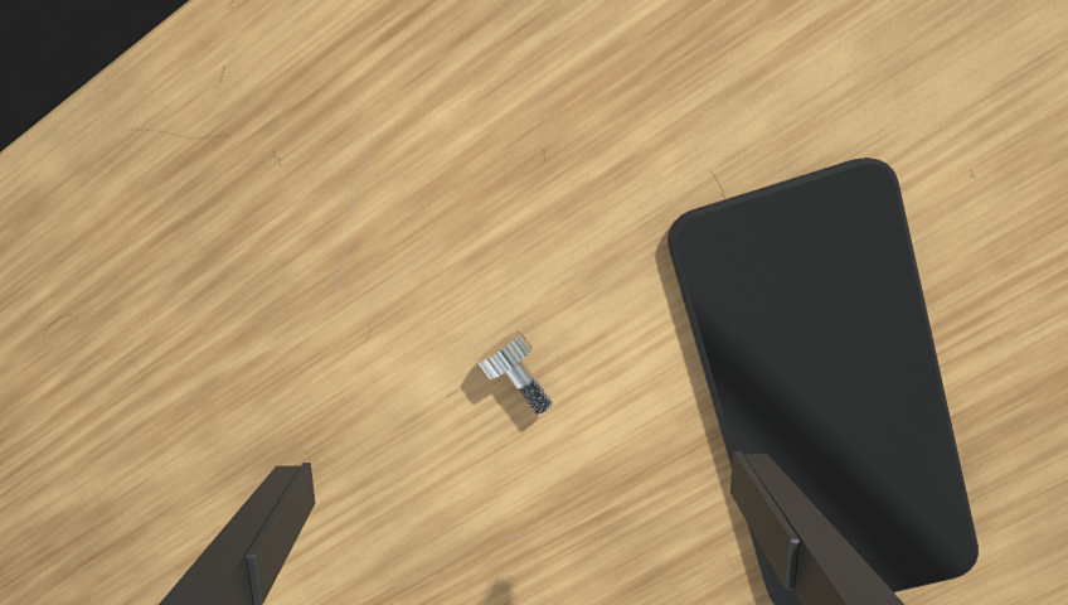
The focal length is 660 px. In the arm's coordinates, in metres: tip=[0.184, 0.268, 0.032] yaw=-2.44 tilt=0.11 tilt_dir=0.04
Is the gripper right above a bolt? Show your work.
Bolt: pixel (513, 366)
Where the gripper would land: (547, 344)
Error right in the picture ≈ -0.011 m
Error up in the picture ≈ -0.002 m
Picture right, in the arm's axes = (cos(yaw), sin(yaw)) = (cos(-2.44), sin(-2.44)) = (-0.764, -0.645)
Picture up, in the arm's axes = (-sin(yaw), cos(yaw)) = (0.645, -0.764)
Move = error right × picture right + error up × picture up = -0.011 × (-0.764, -0.645) + (-0.002) × (0.645, -0.764) = (0.007, 0.009) m
New position = tip + move = (0.184, 0.268) + (0.007, 0.009) = (0.191, 0.277) m
Distance to move = √(0.007² + 0.009²) = 0.011 m
Lined up (within 0.02 m)? 0.011 < 0.02, so yes
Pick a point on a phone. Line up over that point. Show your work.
Phone: pixel (830, 363)
Where the gripper would land: (547, 344)
Error right in the picture ≈ 0.099 m
Error up in the picture ≈ -0.004 m
Picture right, in the arm's axes = (cos(yaw), sin(yaw)) = (cos(-2.44), sin(-2.44)) = (-0.764, -0.645)
Picture up, in the arm's axes = (-sin(yaw), cos(yaw)) = (0.645, -0.764)
Move = error right × picture right + error up × picture up = 0.099 × (-0.764, -0.645) + (-0.004) × (0.645, -0.764) = (-0.078, -0.061) m
New position = tip + move = (0.184, 0.268) + (-0.078, -0.061) = (0.106, 0.207) m
Distance to move = √((-0.078)² + (-0.061)²) = 0.099 m
Lined up to begin with (within 0.02 m)? 0.099 ≥ 0.02, so no
